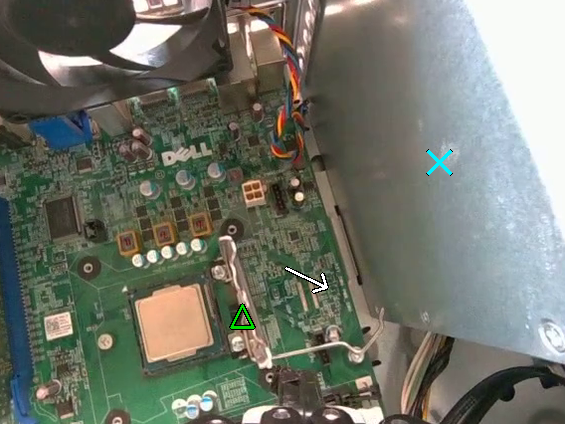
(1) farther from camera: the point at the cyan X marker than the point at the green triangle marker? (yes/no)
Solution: no
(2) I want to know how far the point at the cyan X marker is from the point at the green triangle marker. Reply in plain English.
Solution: Close to 5in.
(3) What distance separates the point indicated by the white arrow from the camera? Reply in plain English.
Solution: I'd estimate 8in.
